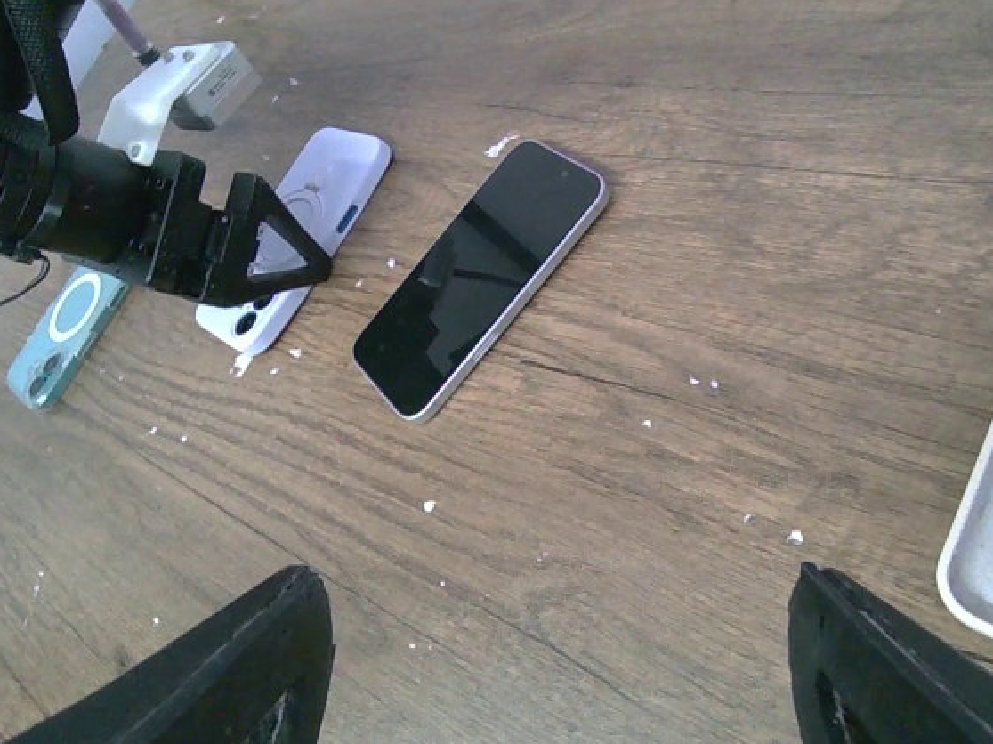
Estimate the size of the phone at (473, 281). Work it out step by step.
Physical span ≈ 14.7 cm
Edge pixels: (381, 393), (572, 161)
Span in pixels = √((572 - 381)² + (393 - 161)²) = 301 px
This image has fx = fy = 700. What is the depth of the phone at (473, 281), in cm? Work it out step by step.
Distance = focal length × physical span / span in pixels = 700 × 14.7 / 301 = 34.2 cm
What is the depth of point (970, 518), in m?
0.21
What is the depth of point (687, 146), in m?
0.32
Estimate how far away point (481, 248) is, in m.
0.35
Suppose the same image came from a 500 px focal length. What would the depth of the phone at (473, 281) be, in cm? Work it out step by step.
Distance = focal length × physical span / span in pixels = 500 × 14.7 / 301 = 24.4 cm
